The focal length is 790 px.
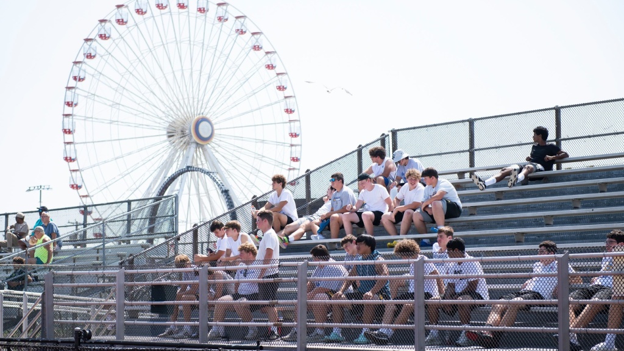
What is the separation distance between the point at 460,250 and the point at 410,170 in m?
3.35

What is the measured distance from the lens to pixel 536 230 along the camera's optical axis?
9852mm

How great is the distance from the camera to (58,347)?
295 inches

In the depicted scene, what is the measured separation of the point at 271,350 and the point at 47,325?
10.1 feet

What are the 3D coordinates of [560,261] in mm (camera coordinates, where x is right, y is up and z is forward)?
(1819, -627, 5797)

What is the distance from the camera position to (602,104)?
472 inches

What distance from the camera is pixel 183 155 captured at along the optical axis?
28562 millimetres

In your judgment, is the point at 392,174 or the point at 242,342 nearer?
the point at 242,342

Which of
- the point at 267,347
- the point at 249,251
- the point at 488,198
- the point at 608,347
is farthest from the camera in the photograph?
the point at 488,198

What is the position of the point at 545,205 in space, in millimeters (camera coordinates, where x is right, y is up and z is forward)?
(3198, -405, 10859)

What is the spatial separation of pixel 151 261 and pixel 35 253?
3.40 meters

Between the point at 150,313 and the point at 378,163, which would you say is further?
the point at 378,163

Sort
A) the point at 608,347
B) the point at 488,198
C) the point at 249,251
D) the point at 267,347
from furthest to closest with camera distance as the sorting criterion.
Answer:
the point at 488,198, the point at 249,251, the point at 267,347, the point at 608,347

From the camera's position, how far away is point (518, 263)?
680 cm

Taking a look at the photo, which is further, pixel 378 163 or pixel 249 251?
pixel 378 163

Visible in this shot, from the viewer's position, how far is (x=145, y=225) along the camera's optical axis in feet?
48.8

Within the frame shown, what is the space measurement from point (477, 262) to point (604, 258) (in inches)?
39.4

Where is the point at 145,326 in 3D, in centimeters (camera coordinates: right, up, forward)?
(-166, -150, 789)

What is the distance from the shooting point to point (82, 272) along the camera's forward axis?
8.21m

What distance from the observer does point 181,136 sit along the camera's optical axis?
92.8 ft

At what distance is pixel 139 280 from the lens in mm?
8086

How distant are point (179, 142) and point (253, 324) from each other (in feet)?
71.3

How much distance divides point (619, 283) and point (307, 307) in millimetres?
2598
